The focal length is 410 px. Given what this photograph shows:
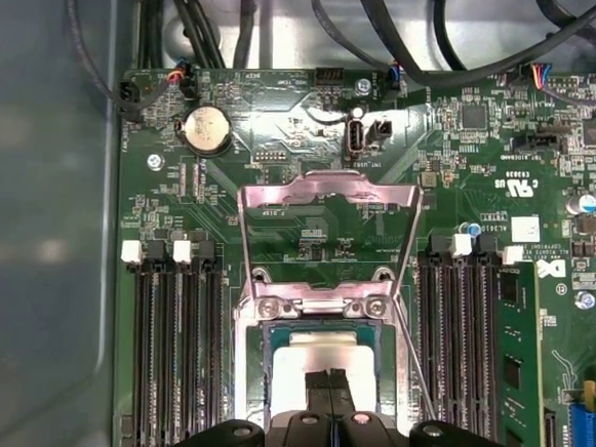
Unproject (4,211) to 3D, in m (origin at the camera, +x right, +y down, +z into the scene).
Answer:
(-0.082, -0.003, 0.114)

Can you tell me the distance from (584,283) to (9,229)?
22.6 cm

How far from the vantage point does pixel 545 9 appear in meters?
0.18

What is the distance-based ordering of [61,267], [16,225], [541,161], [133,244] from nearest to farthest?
[16,225] → [61,267] → [133,244] → [541,161]

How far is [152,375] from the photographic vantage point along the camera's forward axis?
17.5 centimetres

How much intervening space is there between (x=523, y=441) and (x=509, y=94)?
5.90 inches

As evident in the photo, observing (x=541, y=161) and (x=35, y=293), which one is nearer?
(x=35, y=293)

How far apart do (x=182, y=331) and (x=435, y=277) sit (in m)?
0.11

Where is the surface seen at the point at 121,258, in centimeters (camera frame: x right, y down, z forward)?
(-7.7, 1.5, 17.8)

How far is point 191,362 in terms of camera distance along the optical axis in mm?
176

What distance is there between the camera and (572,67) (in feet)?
0.66

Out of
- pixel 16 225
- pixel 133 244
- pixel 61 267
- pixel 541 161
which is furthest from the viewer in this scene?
pixel 541 161

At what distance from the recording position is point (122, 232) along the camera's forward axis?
18.1 centimetres

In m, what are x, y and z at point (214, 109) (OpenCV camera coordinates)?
(-0.037, -0.051, 0.180)

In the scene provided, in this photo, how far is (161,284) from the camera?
0.18m

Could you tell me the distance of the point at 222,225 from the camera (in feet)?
0.60

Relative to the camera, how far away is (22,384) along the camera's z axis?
12.1cm

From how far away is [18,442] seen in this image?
0.12 metres

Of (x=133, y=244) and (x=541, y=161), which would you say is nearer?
(x=133, y=244)

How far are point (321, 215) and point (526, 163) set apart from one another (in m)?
0.10

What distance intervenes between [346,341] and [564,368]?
0.334 ft

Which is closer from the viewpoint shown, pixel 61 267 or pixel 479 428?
pixel 61 267

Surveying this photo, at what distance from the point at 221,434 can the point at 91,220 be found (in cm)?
10.8
